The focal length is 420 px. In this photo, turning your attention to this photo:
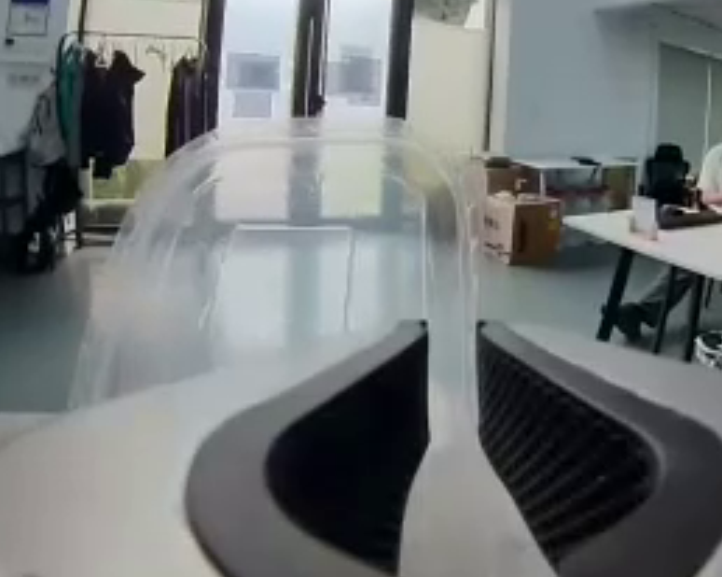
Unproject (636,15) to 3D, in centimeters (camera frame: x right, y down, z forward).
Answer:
(303.8, -280.2, 328.0)

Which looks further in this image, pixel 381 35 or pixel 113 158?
pixel 381 35

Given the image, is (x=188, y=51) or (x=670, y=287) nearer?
(x=670, y=287)

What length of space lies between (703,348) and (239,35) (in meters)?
3.596

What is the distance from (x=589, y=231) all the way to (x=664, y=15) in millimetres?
4410

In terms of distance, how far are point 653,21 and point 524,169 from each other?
274.5 centimetres

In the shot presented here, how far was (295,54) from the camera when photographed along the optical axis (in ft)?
9.780

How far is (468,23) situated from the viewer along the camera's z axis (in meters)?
3.184

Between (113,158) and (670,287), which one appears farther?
(113,158)

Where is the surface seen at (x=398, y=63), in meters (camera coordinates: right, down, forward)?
(0.273, -1.849, 3.157)

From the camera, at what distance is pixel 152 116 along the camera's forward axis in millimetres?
2930

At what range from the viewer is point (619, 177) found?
11.894 feet

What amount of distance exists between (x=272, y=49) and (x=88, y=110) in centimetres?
143.2

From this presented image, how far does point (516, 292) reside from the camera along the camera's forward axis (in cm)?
267.3

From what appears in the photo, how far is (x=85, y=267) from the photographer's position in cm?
273.0

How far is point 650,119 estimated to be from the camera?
3.853m

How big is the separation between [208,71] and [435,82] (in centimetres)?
191.4

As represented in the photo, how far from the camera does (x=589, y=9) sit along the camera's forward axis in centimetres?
312.2

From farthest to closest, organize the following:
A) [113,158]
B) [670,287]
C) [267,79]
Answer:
[267,79] → [113,158] → [670,287]

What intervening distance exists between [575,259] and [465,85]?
1.834m

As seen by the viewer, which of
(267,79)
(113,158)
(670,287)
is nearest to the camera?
(670,287)

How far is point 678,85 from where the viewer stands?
392.7cm

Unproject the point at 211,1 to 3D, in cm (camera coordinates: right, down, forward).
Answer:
(-122.1, -199.4, 260.2)
